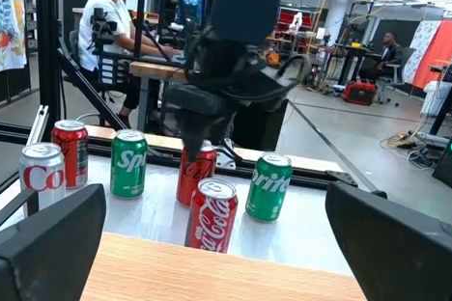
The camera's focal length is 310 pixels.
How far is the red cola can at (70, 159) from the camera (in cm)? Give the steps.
Actual span ≈ 12.7 cm
Endpoints: (70, 121), (70, 187)
Span in pixels = 187 − 121 = 66 px
Depth = focal length × actual span / span in pixels = 310 × 12.7 / 66 = 59.7 cm
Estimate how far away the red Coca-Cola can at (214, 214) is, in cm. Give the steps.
Actual span ≈ 6.3 cm
Endpoints: (190, 210), (234, 218)
Span in pixels = √((234 − 190)² + (218 − 210)²) = 45 px
Depth = focal length × actual span / span in pixels = 310 × 6.3 / 45 = 43.4 cm
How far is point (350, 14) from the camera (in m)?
5.134
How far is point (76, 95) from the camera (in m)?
3.194
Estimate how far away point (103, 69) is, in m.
2.314
